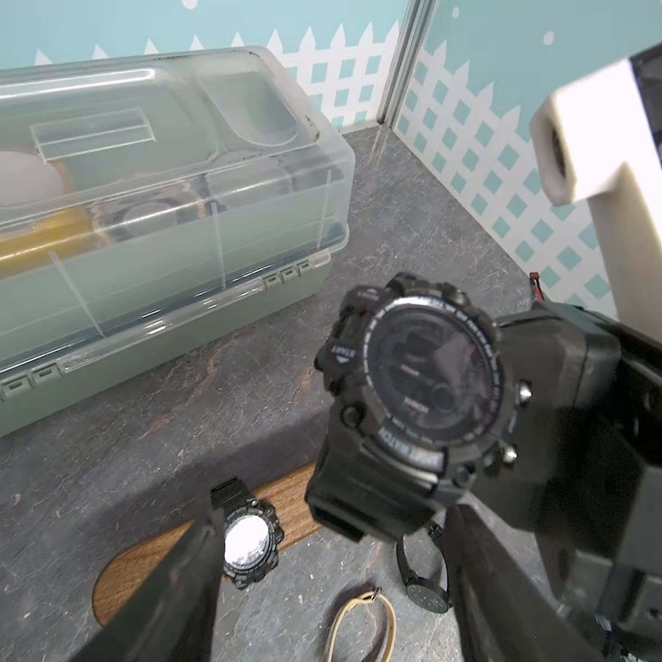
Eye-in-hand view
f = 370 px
What left-right and up-down translation of the end effector aligns it with the perforated rubber strap at (370, 596), leaving depth alone, in inches?
=> You'd go 1.4 in to the right and 11.4 in down.
Should the TCP slide left or right to align with the black watch at (253, 534)?
=> Left, I think.
how far ahead along the gripper direction is the perforated rubber strap at (370, 596)
Report lengths in inches.
=> 5.6 in along the approach axis.
How far ahead of your fingertips is the black watch at (253, 534), counting only the way the gripper faces, in inches?
=> 4.6 in.
